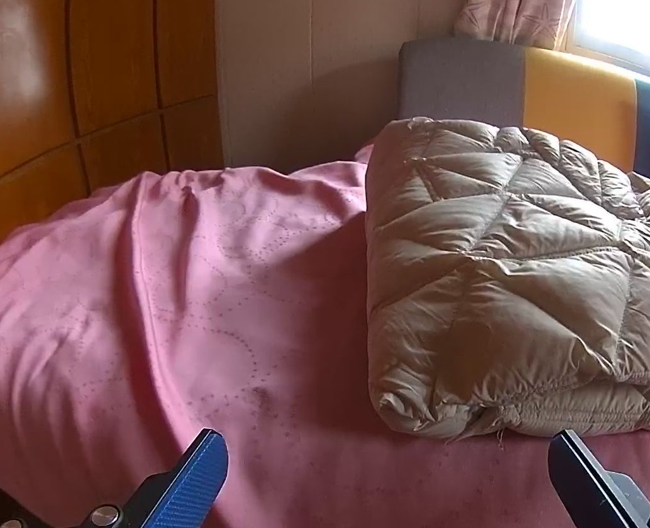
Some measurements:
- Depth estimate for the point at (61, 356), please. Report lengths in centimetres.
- It's 29.5 centimetres away.
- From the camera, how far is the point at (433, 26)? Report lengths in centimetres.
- Its depth is about 118.5 centimetres.
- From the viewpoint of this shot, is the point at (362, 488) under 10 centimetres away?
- no
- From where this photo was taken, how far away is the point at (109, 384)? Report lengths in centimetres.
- About 26.6 centimetres from the camera.
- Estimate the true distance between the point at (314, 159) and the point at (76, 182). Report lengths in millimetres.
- Somewhere around 927 millimetres.
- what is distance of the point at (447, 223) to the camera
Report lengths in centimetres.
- 24.8 centimetres.
